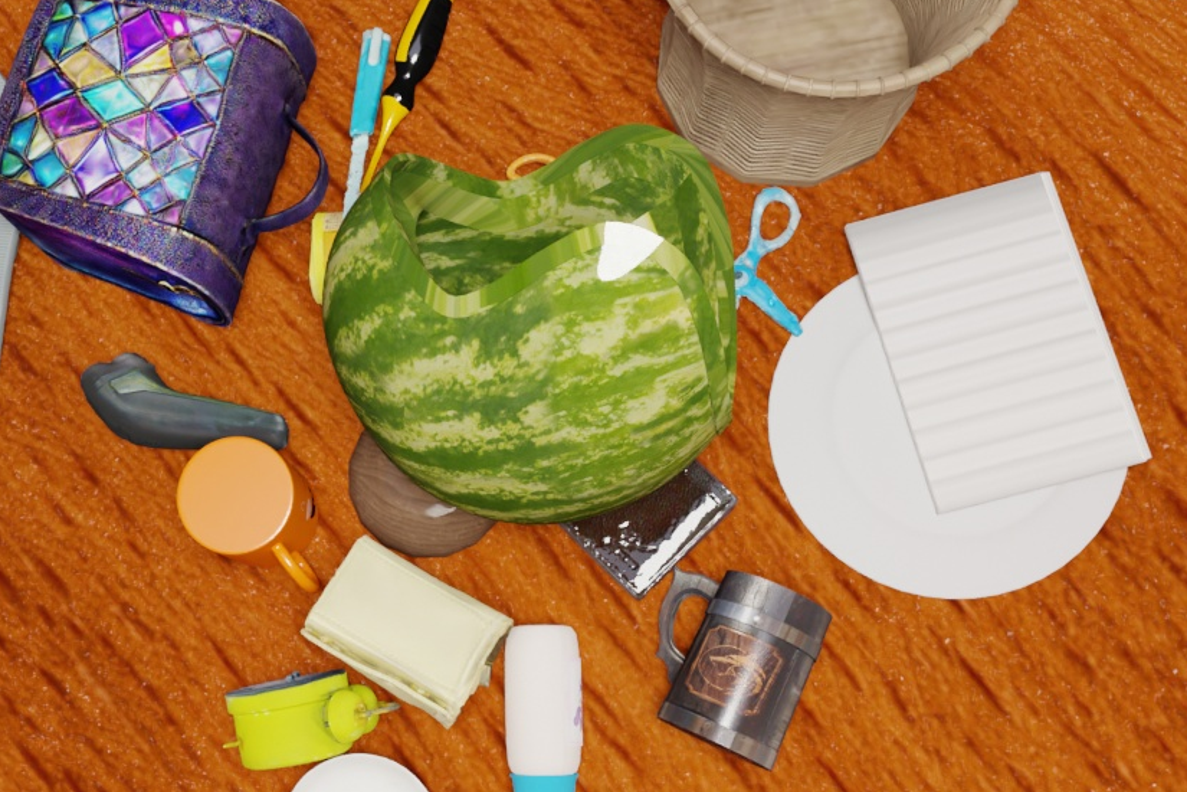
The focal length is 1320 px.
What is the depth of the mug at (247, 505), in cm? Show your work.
Opposite edges: (198, 450), (315, 591)
Physical span parallel to the image plane: about 12.5 cm
Span in pixels = sqrt((315 - 198)^2 + (591 - 450)^2) = 183 px
Distance = focal length * physical span / span in pixels = 1320 * 12.5 / 183 = 90.2 cm
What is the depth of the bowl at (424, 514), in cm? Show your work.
Opposite edges: (353, 449), (481, 539)
Physical span parallel to the image plane: about 11.0 cm
Span in pixels = sqrt((481 - 353)^2 + (539 - 449)^2) = 156 px
Distance = focal length * physical span / span in pixels = 1320 * 11.0 / 156 = 93.1 cm
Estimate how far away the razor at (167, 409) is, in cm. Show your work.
Opposite edges: (88, 367), (282, 449)
Physical span parallel to the image plane: about 15.1 cm
Span in pixels = sqrt((282 - 88)^2 + (449 - 367)^2) = 211 px
Distance = focal length * physical span / span in pixels = 1320 * 15.1 / 211 = 94.5 cm
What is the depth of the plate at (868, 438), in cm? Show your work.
Opposite edges: (782, 352), (1071, 560)
Physical span parallel to the image plane: about 24.5 cm
Span in pixels = sqrt((1071 - 782)^2 + (560 - 352)^2) = 356 px
Distance = focal length * physical span / span in pixels = 1320 * 24.5 / 356 = 90.8 cm
